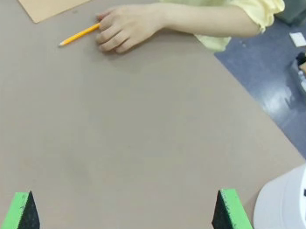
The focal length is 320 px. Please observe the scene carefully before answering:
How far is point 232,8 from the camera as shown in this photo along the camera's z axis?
2.092 ft

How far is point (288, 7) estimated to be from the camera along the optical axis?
81.26 inches

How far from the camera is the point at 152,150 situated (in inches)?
21.05

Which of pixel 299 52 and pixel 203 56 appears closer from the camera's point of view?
pixel 203 56

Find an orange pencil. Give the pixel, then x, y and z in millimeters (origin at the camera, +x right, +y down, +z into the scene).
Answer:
(80,34), at (-141, -156, 597)

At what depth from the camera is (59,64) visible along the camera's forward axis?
0.56 meters

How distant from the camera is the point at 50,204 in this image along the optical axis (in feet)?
1.50

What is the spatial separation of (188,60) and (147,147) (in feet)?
0.69

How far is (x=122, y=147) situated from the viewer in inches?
20.64

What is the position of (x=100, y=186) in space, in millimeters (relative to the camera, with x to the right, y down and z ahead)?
(-82, 113, 486)

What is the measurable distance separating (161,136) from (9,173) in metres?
0.26

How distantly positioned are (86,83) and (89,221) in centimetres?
24.2

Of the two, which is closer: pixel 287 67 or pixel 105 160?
pixel 105 160

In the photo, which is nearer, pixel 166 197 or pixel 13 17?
pixel 166 197

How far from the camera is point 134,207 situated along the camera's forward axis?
1.592ft

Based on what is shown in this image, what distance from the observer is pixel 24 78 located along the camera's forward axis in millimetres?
534

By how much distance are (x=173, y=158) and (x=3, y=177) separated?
0.28 m

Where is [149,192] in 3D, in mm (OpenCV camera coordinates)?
(-4, 126, 502)
